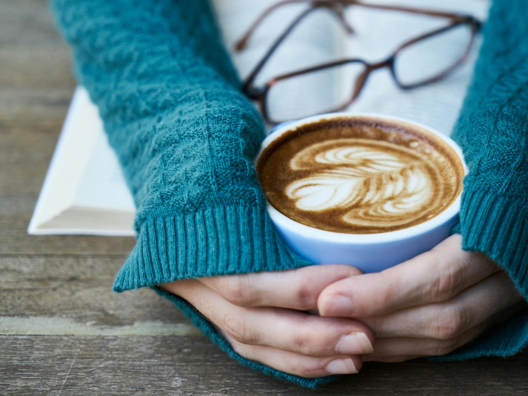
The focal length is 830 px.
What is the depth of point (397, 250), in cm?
32.0
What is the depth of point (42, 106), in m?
0.484
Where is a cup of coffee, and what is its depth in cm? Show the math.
Position in the image: (360, 187)
Edges: (259, 179), (459, 195)
Size in pixels = √((459 - 259)² + (195 - 179)²) = 201 px
Real size ≈ 8.3 cm
Depth = focal length × real size / size in pixels = 830 × 8.3 / 201 = 34.3 cm
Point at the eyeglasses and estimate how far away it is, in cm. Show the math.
Position in the image: (355, 72)
Edges: (243, 88), (479, 30)
Size in pixels = √((479 - 243)² + (88 - 30)²) = 243 px
Real size ≈ 14.5 cm
Depth = focal length × real size / size in pixels = 830 × 14.5 / 243 = 49.5 cm
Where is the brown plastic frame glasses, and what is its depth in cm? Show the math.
Position in the image: (369, 68)
Edges: (234, 49), (479, 30)
Size in pixels = √((479 - 234)² + (49 - 30)²) = 246 px
Real size ≈ 15.4 cm
Depth = focal length × real size / size in pixels = 830 × 15.4 / 246 = 52.0 cm
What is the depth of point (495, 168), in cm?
33.6
